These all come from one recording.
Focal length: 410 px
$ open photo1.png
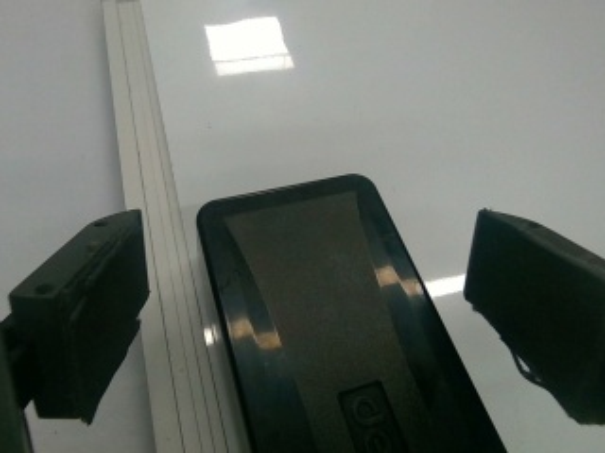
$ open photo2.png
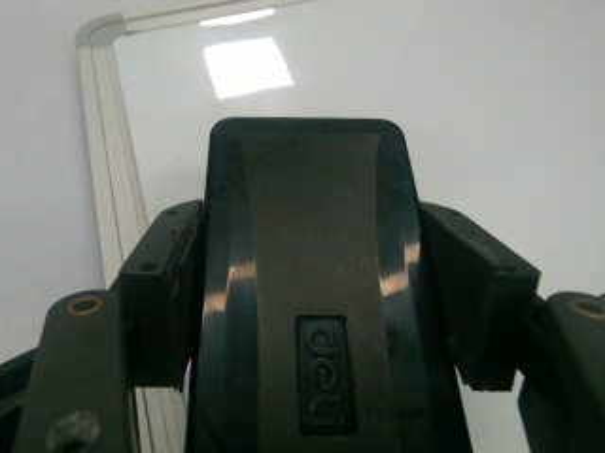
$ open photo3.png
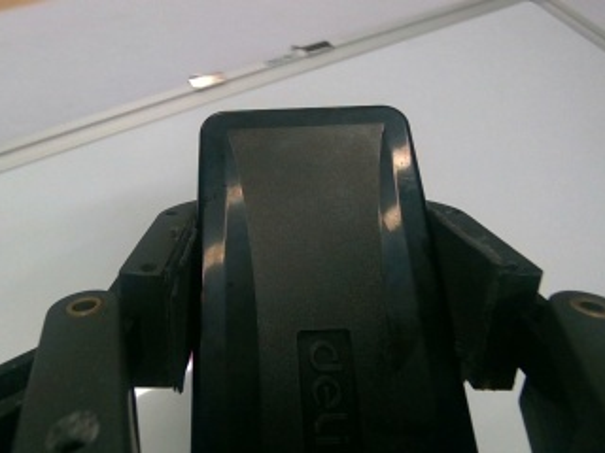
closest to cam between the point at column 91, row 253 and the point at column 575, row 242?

the point at column 91, row 253

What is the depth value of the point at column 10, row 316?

about 5.9 in

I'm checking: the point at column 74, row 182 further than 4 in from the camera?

yes

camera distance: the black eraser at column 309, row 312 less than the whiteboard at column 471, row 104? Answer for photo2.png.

yes

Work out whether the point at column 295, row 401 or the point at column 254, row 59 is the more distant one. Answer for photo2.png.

the point at column 254, row 59

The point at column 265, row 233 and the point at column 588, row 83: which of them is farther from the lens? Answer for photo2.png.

the point at column 588, row 83

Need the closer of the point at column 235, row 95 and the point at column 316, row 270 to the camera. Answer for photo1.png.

the point at column 316, row 270

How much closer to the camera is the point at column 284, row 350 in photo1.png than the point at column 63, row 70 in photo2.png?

3.9 in

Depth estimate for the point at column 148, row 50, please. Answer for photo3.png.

about 9.9 in

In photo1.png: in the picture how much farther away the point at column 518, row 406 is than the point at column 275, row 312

about 1.0 in

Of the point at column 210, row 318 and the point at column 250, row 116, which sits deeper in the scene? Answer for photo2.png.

the point at column 250, row 116

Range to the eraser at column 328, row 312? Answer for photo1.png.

about 3.9 in

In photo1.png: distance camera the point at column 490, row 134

about 6.9 in

